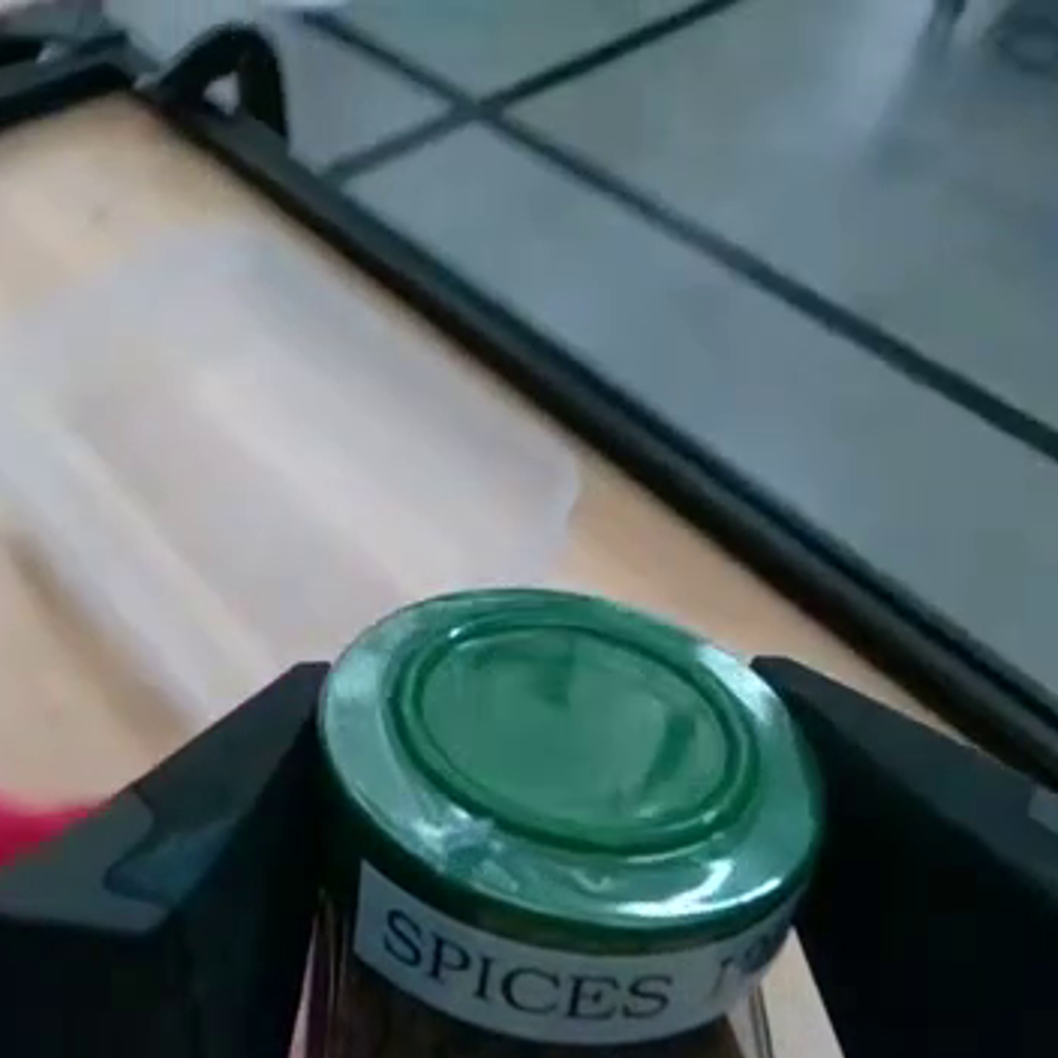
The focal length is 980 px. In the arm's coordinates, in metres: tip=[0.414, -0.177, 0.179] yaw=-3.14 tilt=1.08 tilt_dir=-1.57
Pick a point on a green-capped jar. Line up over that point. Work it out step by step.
Green-capped jar: pixel (578, 791)
Going straight down, the gripper lands at: (543, 709)
Offset right in the image ~ 0.001 m
Offset up in the image ~ -0.017 m
Image right, in the arm's axes = (cos(yaw), sin(yaw)) = (cos(-3.14), sin(-3.14)) = (-1.000, -0.002)
Image up, in the arm's axes = (-sin(yaw), cos(yaw)) = (0.002, -1.000)
Move = offset right * image right + offset up * image up = 0.001 * (-1.000, -0.002) + (-0.017) * (0.002, -1.000) = (-0.001, 0.017) m
New position = tip + move = (0.414, -0.177) + (-0.001, 0.017) = (0.413, -0.160) m
Length of the move = sqrt((-0.001)**2 + 0.017**2) = 0.017 m
Lined up before moving (within 0.02 m)? 0.017 < 0.02, so yes
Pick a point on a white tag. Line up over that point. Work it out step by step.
White tag: pixel (539, 993)
Going straight down, the gripper lands at: (543, 709)
Offset right in the image ~ -0.003 m
Offset up in the image ~ -0.033 m
Image right, in the arm's axes = (cos(yaw), sin(yaw)) = (cos(-3.14), sin(-3.14)) = (-1.000, -0.002)
Image up, in the arm's axes = (-sin(yaw), cos(yaw)) = (0.002, -1.000)
Move = offset right * image right + offset up * image up = -0.003 * (-1.000, -0.002) + (-0.033) * (0.002, -1.000) = (0.003, 0.033) m
New position = tip + move = (0.414, -0.177) + (0.003, 0.033) = (0.417, -0.144) m
Length of the move = sqrt(0.003**2 + 0.033**2) = 0.033 m
Lined up before moving (within 0.02 m)? 0.033 >= 0.02, so no
